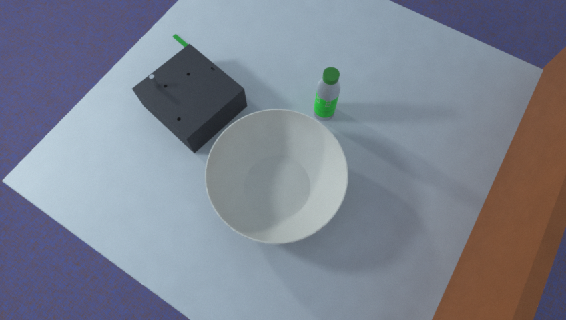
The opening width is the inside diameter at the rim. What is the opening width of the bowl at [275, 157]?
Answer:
around 25 centimeters
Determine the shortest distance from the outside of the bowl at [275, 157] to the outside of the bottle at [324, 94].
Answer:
around 5 centimeters
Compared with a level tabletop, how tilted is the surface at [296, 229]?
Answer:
around 43 deg
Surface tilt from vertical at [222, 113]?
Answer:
around 0 deg
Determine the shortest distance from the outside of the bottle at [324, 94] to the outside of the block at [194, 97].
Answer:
around 14 centimeters
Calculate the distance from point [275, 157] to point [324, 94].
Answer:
around 16 centimeters
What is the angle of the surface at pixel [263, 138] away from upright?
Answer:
around 47 deg
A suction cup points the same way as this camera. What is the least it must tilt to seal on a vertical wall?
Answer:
around 68 deg
